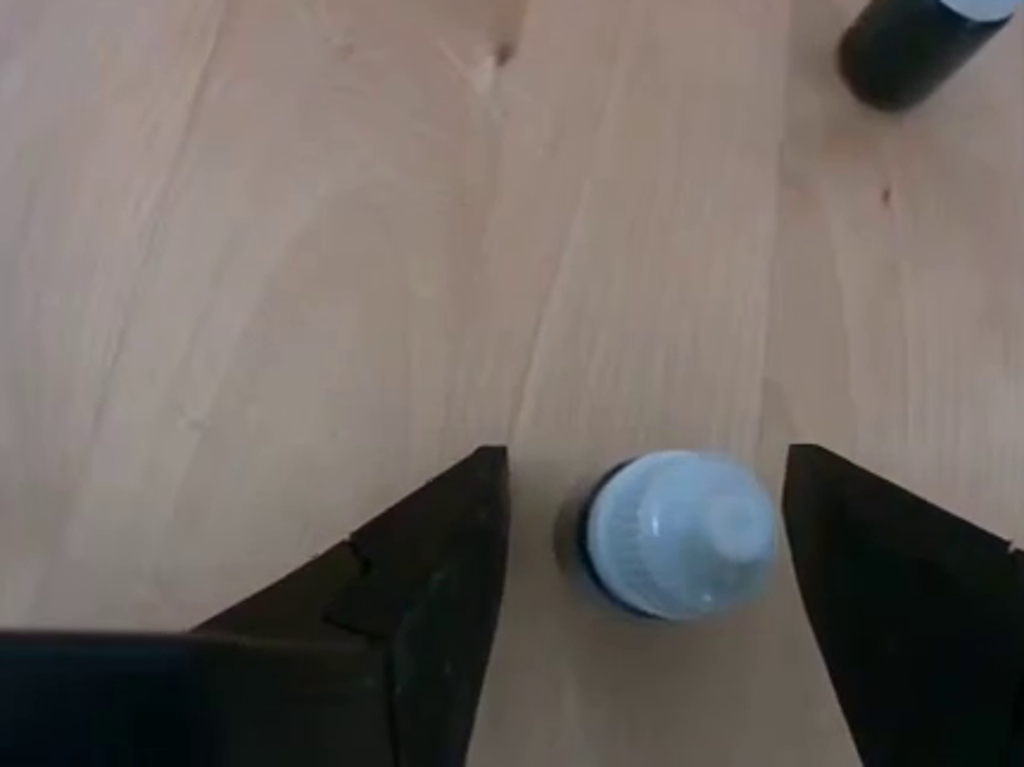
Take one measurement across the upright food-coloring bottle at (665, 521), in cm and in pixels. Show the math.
Actual span ≈ 1.7 cm
Edges: (665, 452), (665, 620)
Span in the image = 620 - 452 = 168 px
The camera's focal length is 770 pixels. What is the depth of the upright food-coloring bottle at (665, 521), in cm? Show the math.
Depth = focal length * actual span / span in the image = 770 * 1.7 / 168 = 7.8 cm
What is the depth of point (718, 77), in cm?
13.1
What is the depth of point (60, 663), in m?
0.034
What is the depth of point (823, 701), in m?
0.109
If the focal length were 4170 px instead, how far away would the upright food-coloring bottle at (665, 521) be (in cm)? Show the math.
Depth = focal length * actual span / span in the image = 4170 * 1.7 / 168 = 42.2 cm
